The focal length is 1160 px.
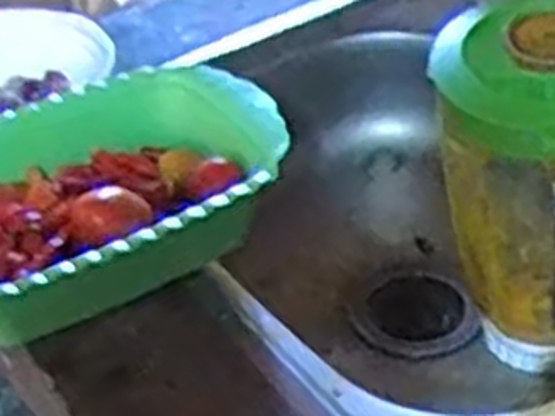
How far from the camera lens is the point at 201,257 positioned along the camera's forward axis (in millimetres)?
743

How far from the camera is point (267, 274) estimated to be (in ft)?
3.139

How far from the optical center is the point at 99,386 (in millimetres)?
692

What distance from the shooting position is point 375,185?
3.440ft

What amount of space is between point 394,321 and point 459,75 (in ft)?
0.952

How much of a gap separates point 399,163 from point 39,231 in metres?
0.397

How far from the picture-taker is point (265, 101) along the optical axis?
0.770m

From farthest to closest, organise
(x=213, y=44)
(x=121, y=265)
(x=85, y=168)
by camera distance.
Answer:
(x=213, y=44) > (x=85, y=168) > (x=121, y=265)

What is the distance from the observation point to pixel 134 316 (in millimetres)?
742

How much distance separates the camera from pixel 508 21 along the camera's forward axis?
0.740 metres

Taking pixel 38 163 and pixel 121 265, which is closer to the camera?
pixel 121 265

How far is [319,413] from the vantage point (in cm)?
66.9

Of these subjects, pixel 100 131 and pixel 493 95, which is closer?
pixel 493 95

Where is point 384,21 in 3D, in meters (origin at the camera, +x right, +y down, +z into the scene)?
(0.095, -0.166, 1.038)

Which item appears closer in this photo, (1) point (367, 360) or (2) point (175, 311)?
(2) point (175, 311)

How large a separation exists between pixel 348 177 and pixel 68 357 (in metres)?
0.400

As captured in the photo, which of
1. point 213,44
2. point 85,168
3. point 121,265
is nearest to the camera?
point 121,265

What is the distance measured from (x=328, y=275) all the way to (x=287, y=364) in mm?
256

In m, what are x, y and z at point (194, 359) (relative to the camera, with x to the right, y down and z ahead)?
(-0.051, 0.092, 0.707)

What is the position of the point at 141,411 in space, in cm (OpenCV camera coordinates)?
(-7.9, 11.9, 67.8)

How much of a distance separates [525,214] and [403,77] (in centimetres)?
28.0

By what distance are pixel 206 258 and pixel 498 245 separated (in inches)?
8.28

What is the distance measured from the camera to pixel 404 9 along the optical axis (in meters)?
1.038
